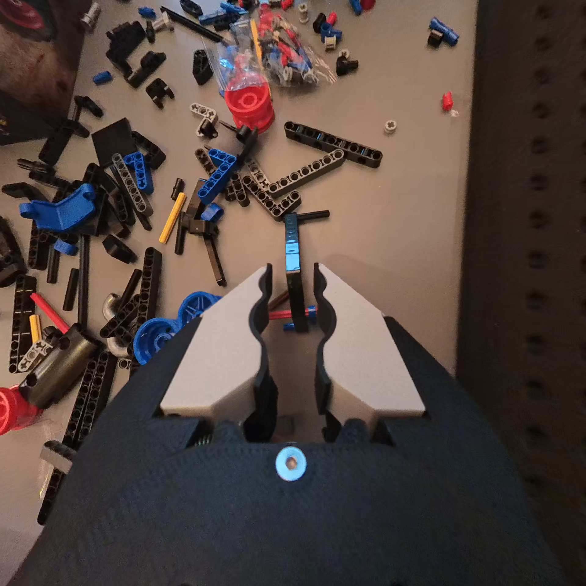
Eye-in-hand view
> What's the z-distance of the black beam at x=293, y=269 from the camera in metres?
0.133m
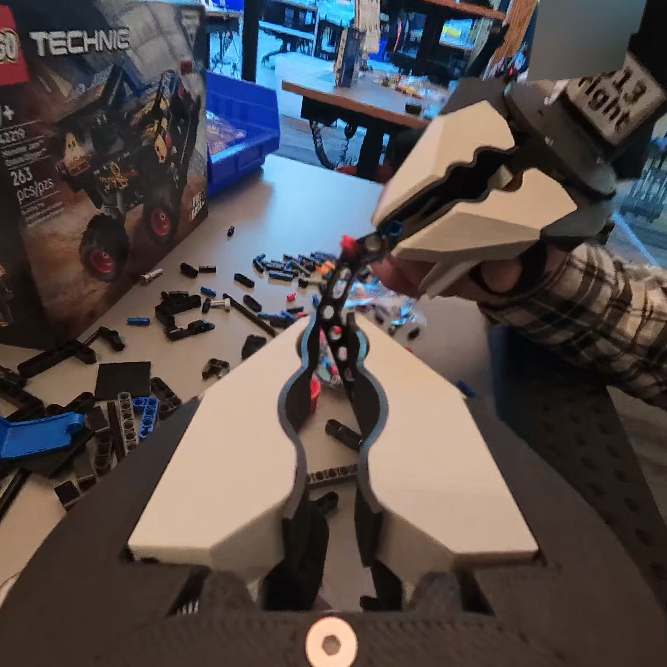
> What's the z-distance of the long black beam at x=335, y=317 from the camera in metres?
0.134m
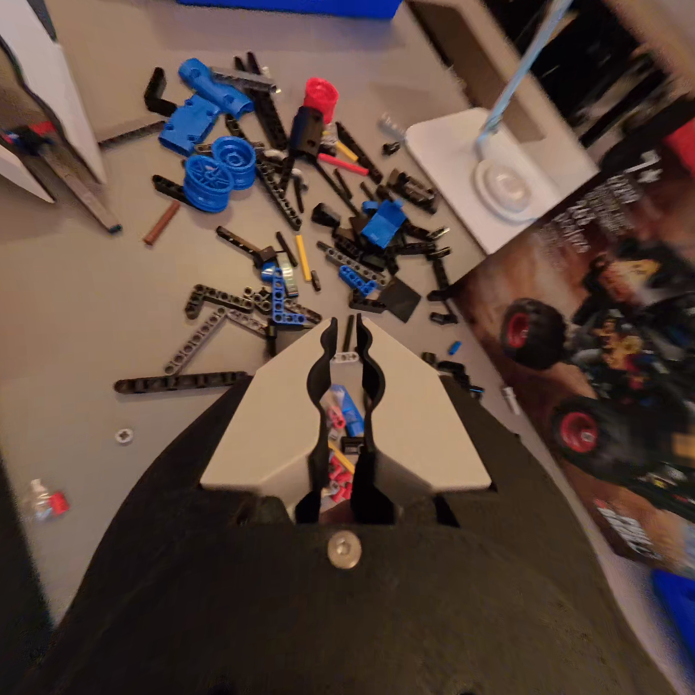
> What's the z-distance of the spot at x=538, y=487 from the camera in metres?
0.063m
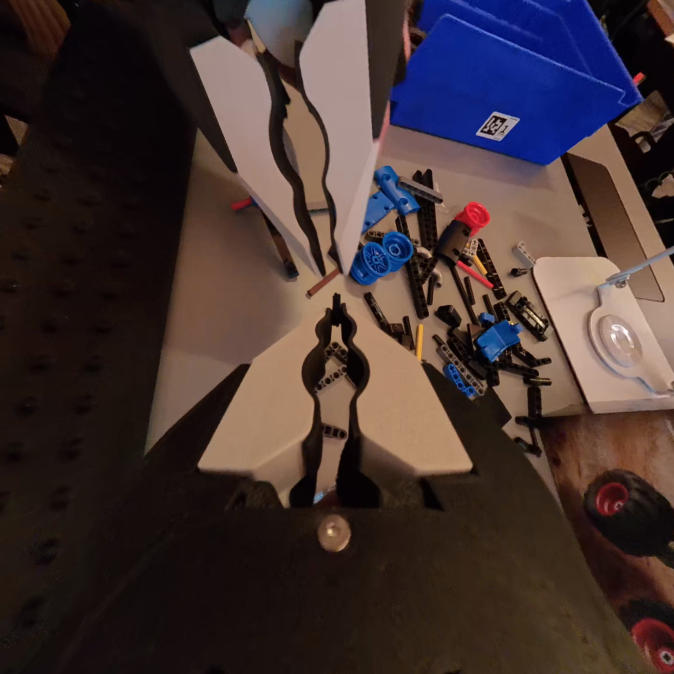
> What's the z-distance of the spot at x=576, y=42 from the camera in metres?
0.386m
